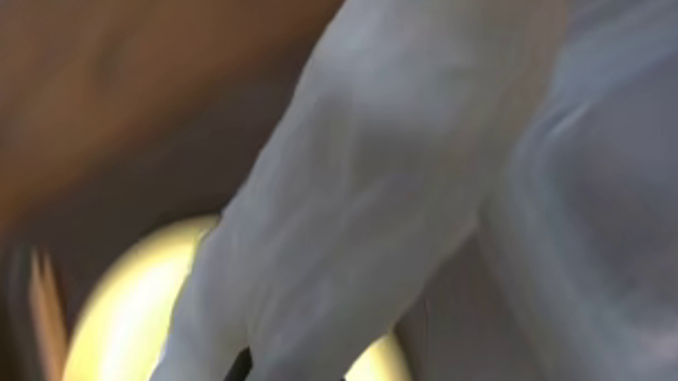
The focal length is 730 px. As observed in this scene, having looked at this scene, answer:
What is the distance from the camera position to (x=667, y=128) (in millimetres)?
315

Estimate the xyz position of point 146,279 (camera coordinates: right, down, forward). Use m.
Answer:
(-0.102, 0.047, 0.376)

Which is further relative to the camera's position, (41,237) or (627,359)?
(41,237)

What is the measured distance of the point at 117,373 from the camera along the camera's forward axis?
0.384 metres

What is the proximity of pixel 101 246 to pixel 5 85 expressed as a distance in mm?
135

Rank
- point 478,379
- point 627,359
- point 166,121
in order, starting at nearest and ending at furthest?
1. point 627,359
2. point 478,379
3. point 166,121

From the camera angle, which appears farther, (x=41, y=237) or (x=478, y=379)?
(x=41, y=237)

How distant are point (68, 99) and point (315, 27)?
0.542 feet

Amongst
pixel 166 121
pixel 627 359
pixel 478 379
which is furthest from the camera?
pixel 166 121

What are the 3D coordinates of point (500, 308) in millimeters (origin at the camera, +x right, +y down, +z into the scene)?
(70, 52, 332)

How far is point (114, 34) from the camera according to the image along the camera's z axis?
422mm

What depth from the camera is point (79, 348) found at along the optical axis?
1.254 ft

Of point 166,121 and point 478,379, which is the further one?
point 166,121

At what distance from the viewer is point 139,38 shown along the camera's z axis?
415mm

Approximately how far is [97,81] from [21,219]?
9.6cm

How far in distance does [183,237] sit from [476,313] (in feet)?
0.510

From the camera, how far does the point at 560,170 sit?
1.076 ft

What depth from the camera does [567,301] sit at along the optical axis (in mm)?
322

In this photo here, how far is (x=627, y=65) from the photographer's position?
0.322 m

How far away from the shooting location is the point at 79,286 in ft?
1.333

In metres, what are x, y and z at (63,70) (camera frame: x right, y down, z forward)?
(-0.172, -0.075, 0.433)

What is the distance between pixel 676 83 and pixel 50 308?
344 millimetres

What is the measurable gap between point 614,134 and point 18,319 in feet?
1.110
